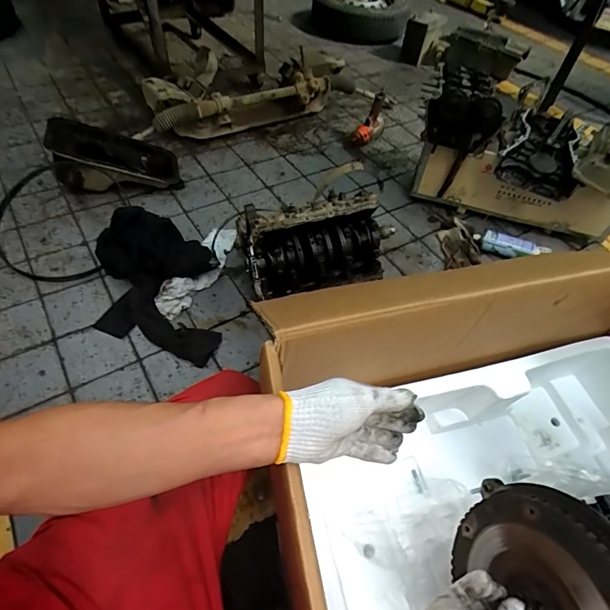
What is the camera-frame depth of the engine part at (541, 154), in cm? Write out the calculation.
Opposite edges: (537, 111), (537, 194)
Physical span parallel to the image plane ≈ 26.4 cm
Apparent span = 194 - 111 = 83 px
Focal length ≈ 400 px
Distance = focal length * physical span / apparent span = 400 * 26.4 / 83 = 127.2 cm
